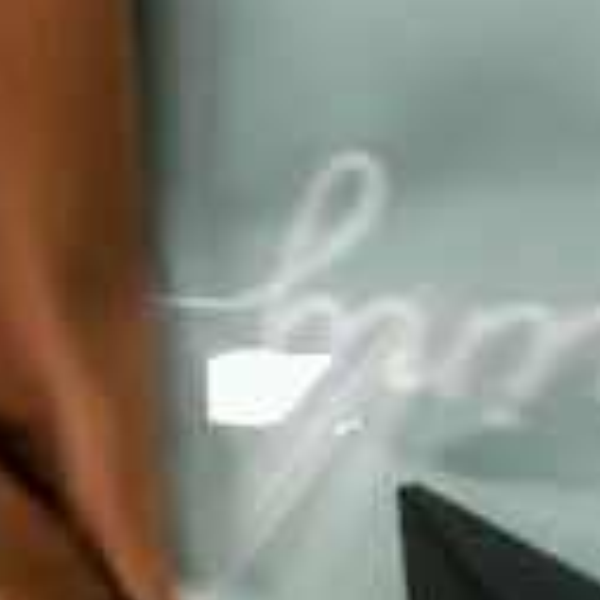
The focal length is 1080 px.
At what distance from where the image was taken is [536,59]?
0.137 m

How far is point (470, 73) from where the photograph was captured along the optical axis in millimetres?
142

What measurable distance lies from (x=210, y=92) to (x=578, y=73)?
54mm

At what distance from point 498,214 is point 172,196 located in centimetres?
5.4

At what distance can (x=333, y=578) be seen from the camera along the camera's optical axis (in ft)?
0.677

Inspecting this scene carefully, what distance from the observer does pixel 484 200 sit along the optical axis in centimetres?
15.1

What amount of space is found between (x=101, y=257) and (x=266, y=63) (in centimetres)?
4.6

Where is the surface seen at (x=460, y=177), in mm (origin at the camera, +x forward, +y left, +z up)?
(150, -22, 17)

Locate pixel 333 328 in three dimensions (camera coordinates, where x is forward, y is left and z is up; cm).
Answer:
(17.5, -0.5, -0.5)

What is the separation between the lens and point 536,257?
0.497ft

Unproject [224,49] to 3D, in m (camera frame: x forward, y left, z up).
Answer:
(0.157, 0.011, 0.036)

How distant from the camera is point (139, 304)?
0.611 feet

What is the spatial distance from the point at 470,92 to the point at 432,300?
34 millimetres

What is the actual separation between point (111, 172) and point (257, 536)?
0.264 feet

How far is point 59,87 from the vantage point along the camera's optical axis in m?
0.161

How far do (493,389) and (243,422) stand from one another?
4.9 centimetres

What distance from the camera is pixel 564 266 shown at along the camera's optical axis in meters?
0.151

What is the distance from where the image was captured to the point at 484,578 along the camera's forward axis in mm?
160
